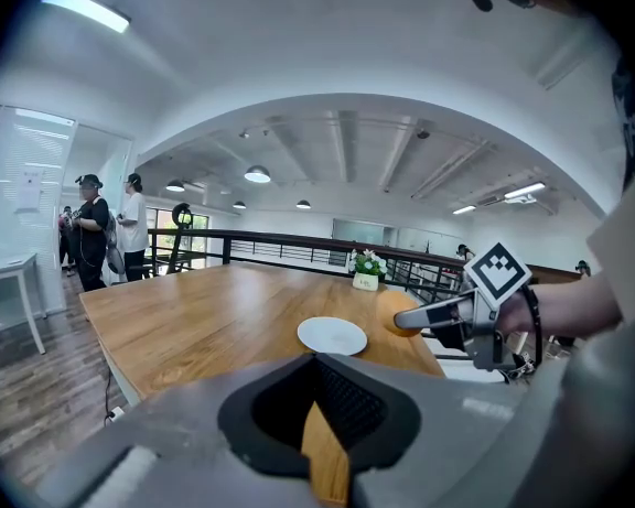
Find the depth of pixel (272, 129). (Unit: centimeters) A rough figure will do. about 310 cm
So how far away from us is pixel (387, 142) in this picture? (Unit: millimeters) about 3431 mm
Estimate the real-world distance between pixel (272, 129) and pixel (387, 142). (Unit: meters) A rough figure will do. about 2.61 m
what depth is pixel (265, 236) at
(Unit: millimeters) about 1235 mm
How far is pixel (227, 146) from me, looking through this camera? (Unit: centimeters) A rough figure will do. about 373 cm
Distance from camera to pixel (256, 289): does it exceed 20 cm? yes
